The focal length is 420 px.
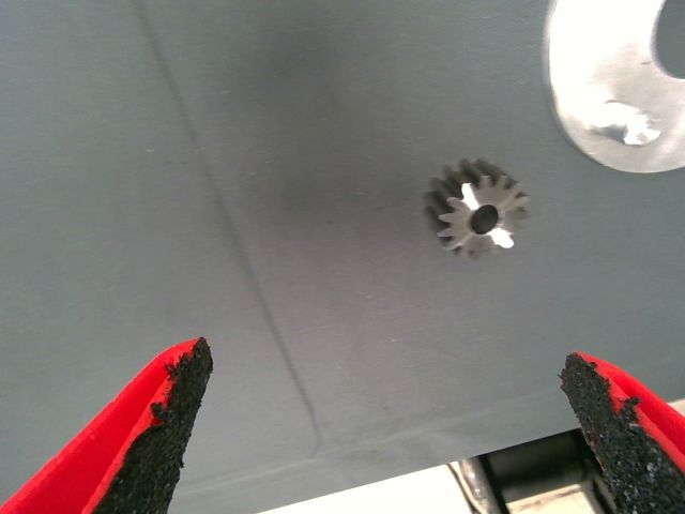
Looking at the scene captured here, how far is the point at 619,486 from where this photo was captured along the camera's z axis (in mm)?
78

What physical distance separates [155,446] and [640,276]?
0.904 ft

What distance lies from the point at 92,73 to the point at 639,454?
0.198 metres

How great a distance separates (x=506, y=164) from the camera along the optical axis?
0.198m

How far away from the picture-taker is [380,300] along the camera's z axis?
229mm

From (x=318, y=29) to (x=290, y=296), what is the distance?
12.4 centimetres

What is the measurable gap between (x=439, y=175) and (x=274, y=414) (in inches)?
6.99

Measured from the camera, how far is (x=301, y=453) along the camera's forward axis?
0.287 metres

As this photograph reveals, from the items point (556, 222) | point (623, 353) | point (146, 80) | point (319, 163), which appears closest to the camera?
point (146, 80)

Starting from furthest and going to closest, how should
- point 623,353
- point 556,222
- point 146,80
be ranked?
point 623,353 → point 556,222 → point 146,80

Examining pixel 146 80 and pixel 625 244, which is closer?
pixel 146 80

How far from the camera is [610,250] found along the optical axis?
9.25 inches

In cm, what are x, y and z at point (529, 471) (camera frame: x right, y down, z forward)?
(24.8, 29.1, 56.9)

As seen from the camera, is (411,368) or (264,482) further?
(264,482)

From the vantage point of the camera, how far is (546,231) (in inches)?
8.74

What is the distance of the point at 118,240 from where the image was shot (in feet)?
0.621

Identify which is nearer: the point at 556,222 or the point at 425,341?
the point at 556,222

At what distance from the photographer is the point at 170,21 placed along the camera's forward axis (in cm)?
15.0

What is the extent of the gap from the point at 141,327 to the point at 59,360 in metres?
0.050

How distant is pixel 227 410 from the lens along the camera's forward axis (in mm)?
255

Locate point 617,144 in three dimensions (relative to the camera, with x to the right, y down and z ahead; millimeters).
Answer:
(124, -55, 192)

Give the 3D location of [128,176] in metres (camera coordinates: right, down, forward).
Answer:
(-0.094, -0.036, 0.175)

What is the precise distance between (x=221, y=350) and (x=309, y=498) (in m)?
0.163
